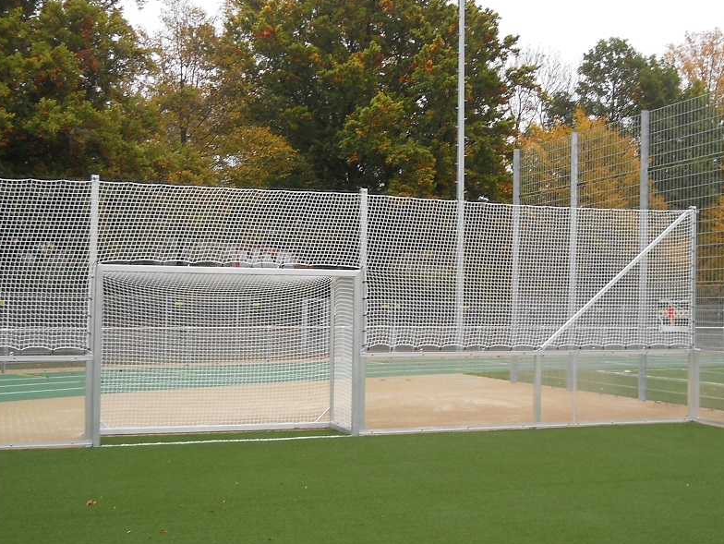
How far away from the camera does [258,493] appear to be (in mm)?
6848

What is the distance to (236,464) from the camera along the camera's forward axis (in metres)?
8.06

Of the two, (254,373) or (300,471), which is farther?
(254,373)

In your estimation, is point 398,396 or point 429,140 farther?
point 429,140

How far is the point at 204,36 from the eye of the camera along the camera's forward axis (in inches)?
1188

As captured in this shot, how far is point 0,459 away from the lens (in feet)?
26.9

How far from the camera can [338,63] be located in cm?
2792

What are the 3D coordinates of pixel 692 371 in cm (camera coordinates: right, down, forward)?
(410, 124, 1136)

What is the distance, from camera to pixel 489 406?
11.4 metres

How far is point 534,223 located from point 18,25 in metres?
15.8

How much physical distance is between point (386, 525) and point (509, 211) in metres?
5.57

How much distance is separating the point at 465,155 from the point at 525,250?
16.9 m

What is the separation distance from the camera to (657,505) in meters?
6.58

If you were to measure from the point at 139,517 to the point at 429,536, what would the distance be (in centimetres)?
193

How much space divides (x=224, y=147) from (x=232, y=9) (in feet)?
18.6

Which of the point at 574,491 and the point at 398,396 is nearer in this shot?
the point at 574,491

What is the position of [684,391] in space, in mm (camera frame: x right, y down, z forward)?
(4059, 1498, 11514)

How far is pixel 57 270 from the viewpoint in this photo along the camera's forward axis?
914 centimetres

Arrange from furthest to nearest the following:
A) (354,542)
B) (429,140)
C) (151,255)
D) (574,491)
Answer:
(429,140) → (151,255) → (574,491) → (354,542)

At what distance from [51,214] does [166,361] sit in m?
2.35

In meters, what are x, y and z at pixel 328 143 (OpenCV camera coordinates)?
(-1.02, -3.87, 27.68)

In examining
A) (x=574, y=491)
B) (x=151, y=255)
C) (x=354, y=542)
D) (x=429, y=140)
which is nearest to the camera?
(x=354, y=542)

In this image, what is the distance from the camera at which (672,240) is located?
11609 millimetres
